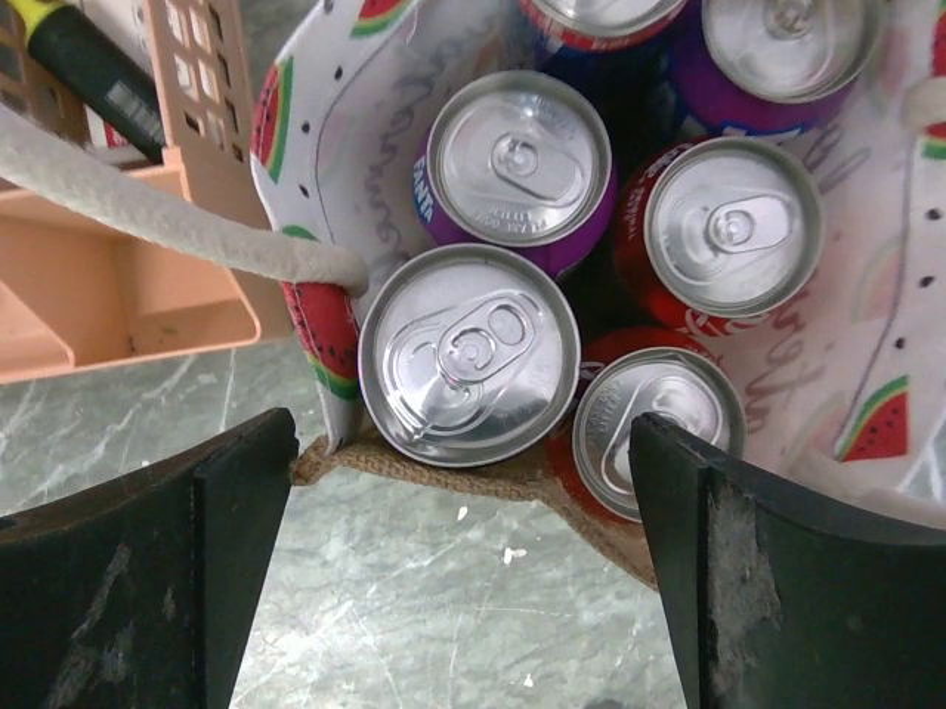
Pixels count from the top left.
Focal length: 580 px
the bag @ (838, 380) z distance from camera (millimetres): 177
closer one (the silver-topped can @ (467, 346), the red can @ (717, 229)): silver-topped can
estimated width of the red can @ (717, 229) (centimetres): 6.1
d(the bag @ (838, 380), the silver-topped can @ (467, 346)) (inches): 4.7
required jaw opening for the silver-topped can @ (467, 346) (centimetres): 5.3
